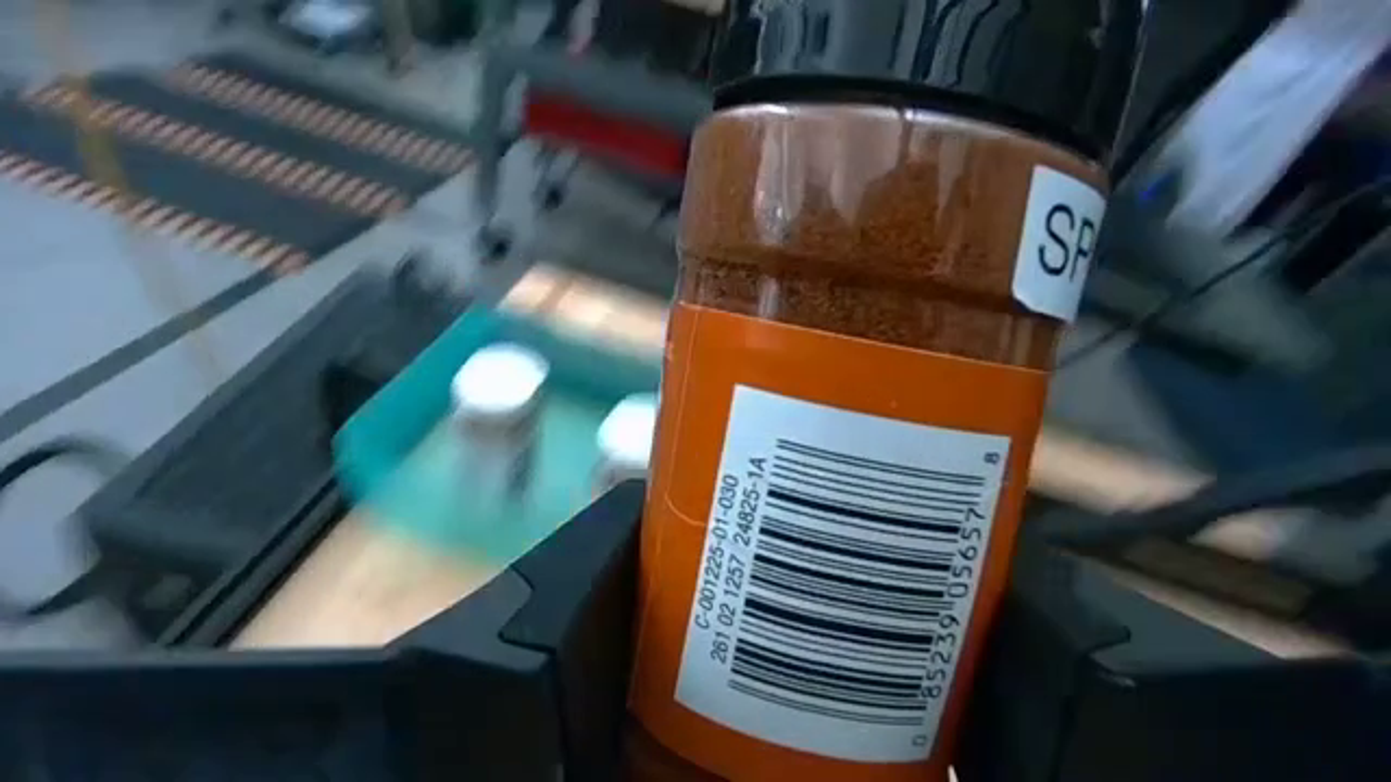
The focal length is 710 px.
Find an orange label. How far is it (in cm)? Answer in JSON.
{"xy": [848, 444], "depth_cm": 6.5}
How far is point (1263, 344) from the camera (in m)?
0.863
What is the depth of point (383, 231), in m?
2.363
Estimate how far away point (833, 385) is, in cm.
6.5
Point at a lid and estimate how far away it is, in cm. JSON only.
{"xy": [1022, 64], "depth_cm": 6.3}
